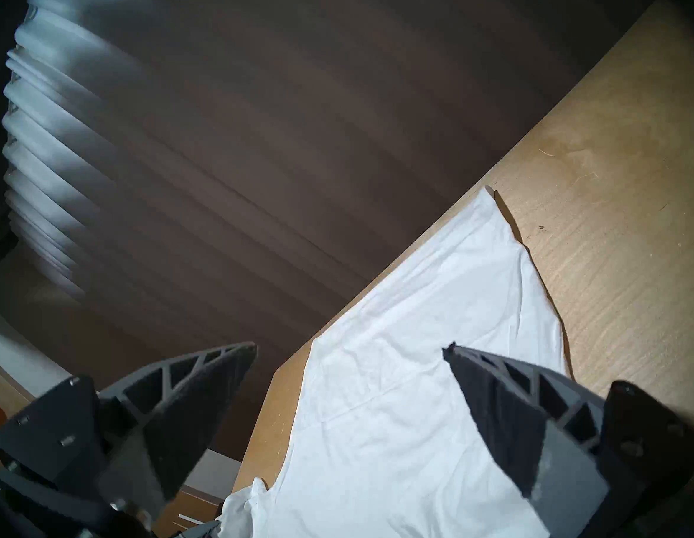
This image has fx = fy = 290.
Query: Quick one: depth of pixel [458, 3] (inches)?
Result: Roughly 24.3 inches
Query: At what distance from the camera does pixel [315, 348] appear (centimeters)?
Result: Roughly 64.6 centimeters
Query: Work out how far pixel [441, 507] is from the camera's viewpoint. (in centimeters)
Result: Roughly 19.4 centimeters
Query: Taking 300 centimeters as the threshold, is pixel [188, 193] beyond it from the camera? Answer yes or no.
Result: No
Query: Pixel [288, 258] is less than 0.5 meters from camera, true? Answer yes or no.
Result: No
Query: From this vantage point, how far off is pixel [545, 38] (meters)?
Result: Roughly 0.618 meters
